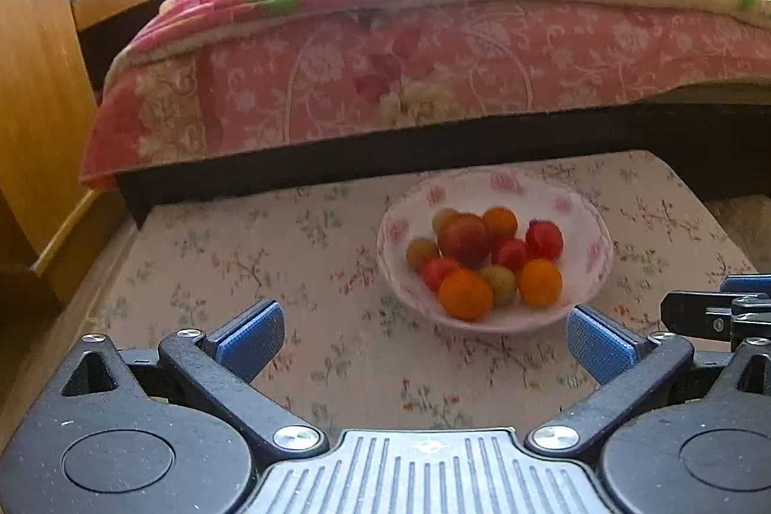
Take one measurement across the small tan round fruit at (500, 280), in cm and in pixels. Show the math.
Real size ≈ 3.0 cm
Edge pixels: (491, 265), (512, 302)
Size in the image = √((512 - 491)² + (302 - 265)²) = 43 px
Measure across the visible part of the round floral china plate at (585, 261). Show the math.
Real size ≈ 17.9 cm
Edge pixels: (376, 251), (612, 251)
Size in the image = 612 - 376 = 236 px
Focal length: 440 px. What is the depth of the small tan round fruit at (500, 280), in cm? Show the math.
Distance = focal length × real size / size in the image = 440 × 3.0 / 43 = 30.7 cm
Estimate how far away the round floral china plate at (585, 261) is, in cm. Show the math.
Distance = focal length × real size / size in the image = 440 × 17.9 / 236 = 33.4 cm
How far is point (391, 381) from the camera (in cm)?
27.9
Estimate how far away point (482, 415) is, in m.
0.255
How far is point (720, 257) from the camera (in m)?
0.334
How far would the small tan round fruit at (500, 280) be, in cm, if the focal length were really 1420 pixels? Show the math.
Distance = focal length × real size / size in the image = 1420 × 3.0 / 43 = 99.1 cm
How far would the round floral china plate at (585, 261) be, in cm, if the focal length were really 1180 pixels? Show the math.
Distance = focal length × real size / size in the image = 1180 × 17.9 / 236 = 89.5 cm
